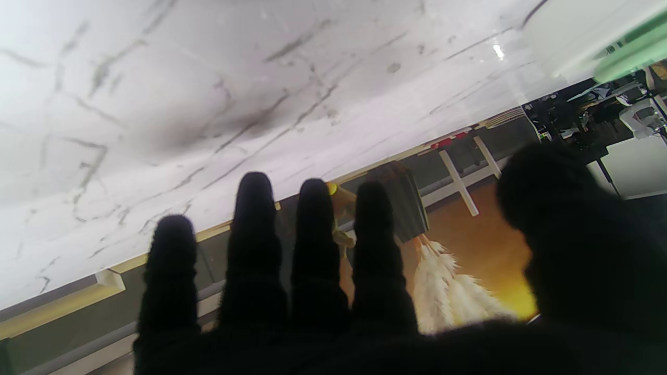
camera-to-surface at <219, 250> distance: 55.9 centimeters
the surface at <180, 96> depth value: 9.6 centimeters
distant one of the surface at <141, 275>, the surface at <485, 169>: The surface at <485, 169>
